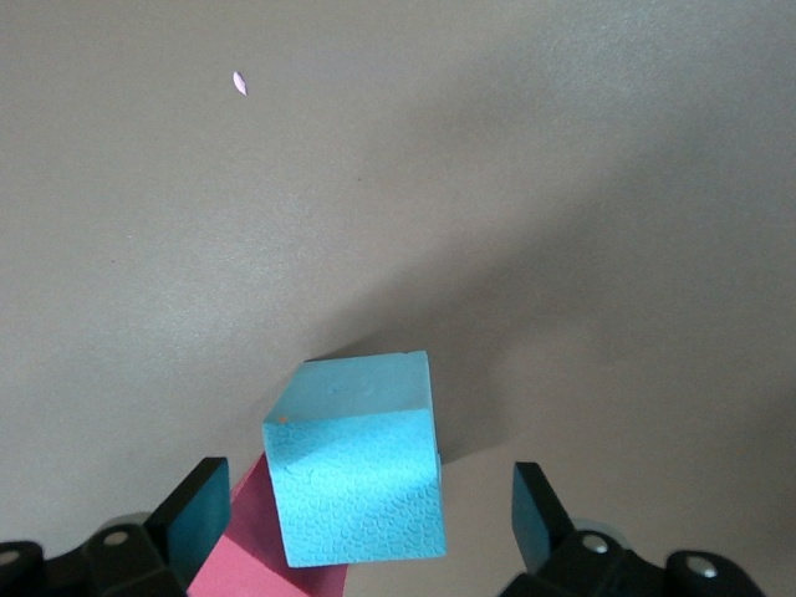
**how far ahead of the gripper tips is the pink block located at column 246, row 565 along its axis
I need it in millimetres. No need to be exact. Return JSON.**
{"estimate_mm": 14}

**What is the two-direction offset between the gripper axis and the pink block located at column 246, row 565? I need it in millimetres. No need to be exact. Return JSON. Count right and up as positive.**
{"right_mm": -48, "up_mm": -38}

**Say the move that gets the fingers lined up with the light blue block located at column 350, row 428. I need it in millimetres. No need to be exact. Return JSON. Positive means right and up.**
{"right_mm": -7, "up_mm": 20}

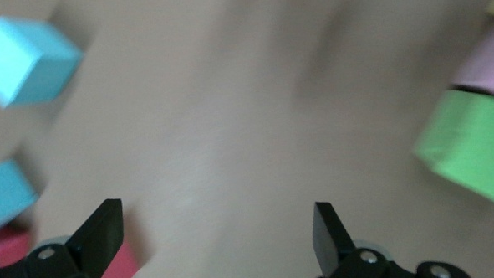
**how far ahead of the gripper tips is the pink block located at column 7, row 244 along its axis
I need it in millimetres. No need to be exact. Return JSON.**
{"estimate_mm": 195}

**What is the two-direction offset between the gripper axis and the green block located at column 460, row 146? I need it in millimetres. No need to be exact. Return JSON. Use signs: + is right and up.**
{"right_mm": 162, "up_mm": 23}

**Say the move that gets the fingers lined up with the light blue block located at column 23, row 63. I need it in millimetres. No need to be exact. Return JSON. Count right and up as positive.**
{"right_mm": -191, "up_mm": 80}

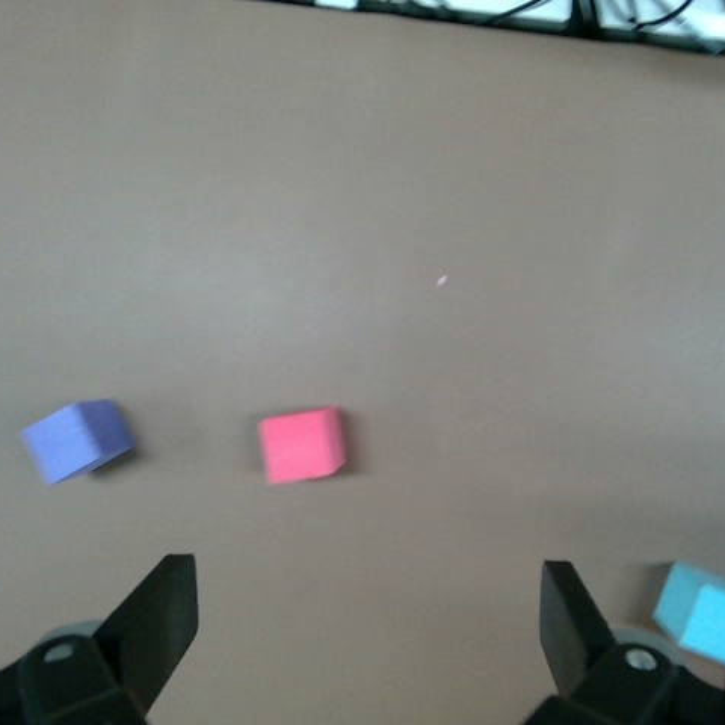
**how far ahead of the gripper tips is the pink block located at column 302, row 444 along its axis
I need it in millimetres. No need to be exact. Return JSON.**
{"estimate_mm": 371}

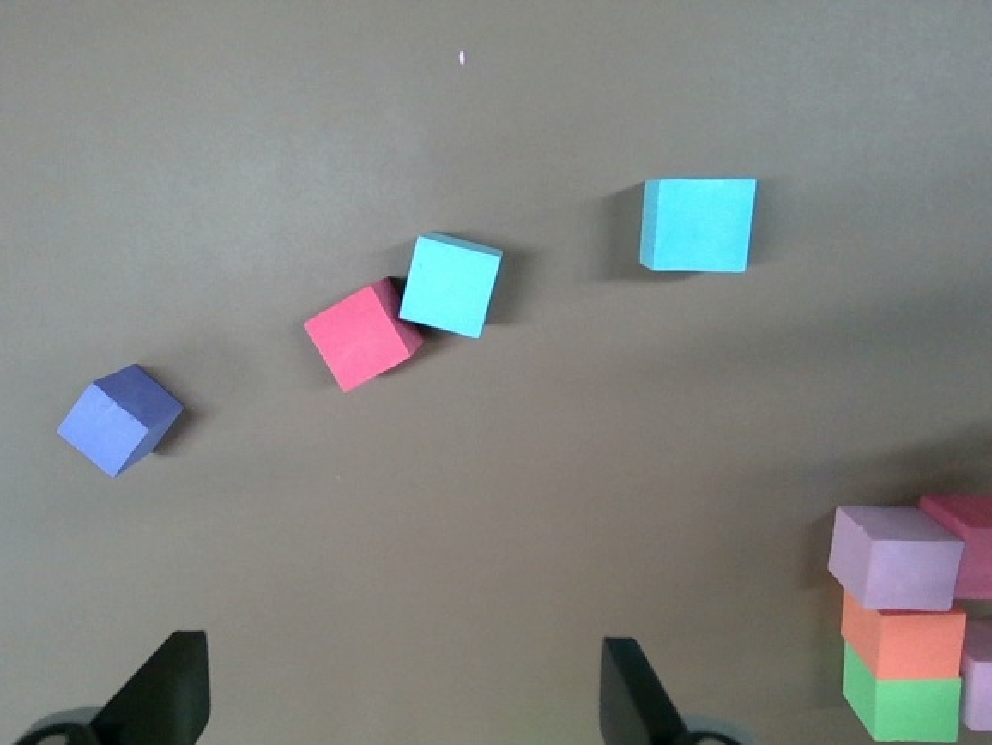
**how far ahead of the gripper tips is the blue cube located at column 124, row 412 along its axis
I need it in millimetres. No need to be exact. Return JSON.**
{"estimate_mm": 369}

